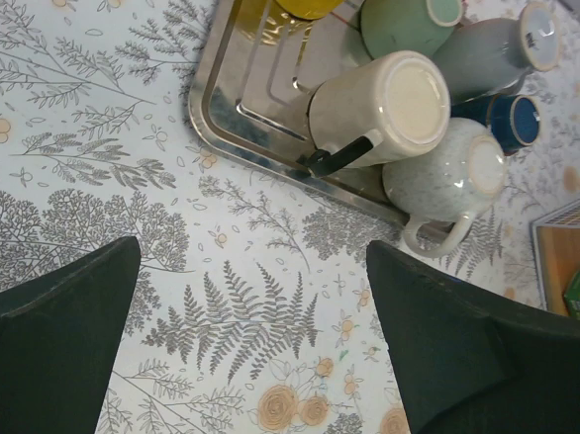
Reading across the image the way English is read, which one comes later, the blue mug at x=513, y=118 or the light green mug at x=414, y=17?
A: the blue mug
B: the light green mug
A
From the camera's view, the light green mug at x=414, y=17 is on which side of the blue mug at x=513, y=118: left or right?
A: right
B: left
B
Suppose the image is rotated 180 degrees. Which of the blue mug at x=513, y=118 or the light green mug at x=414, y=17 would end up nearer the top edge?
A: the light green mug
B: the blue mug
B
